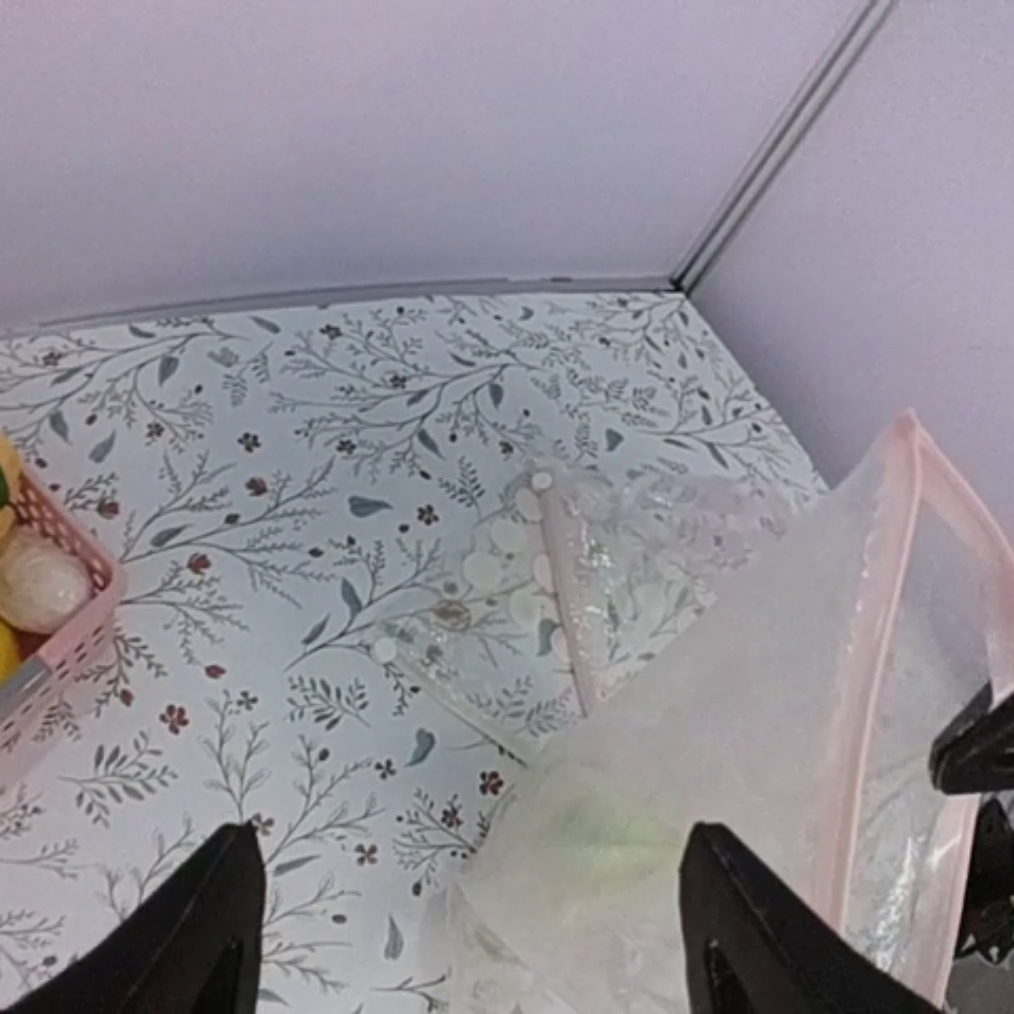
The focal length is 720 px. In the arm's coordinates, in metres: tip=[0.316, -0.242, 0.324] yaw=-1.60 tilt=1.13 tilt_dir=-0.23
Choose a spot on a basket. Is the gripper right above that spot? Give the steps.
Basket: at (15, 706)
Spot straight below the gripper: (245, 923)
Error right in the image ≈ -0.130 m
Error up in the image ≈ 0.076 m
Image right, in the arm's axes = (cos(yaw), sin(yaw)) = (cos(-1.60), sin(-1.60)) = (-0.029, -1.000)
Image up, in the arm's axes = (-sin(yaw), cos(yaw)) = (1.000, -0.029)
Move = error right · image right + error up · image up = -0.130 · (-0.029, -1.000) + 0.076 · (1.000, -0.029) = (0.080, 0.128) m
Goal = tip + move = (0.316, -0.242) + (0.080, 0.128) = (0.396, -0.114) m
Distance to move = √(0.080² + 0.128²) = 0.151 m
Lined up (within 0.02 m)? 0.151 ≥ 0.02, so no
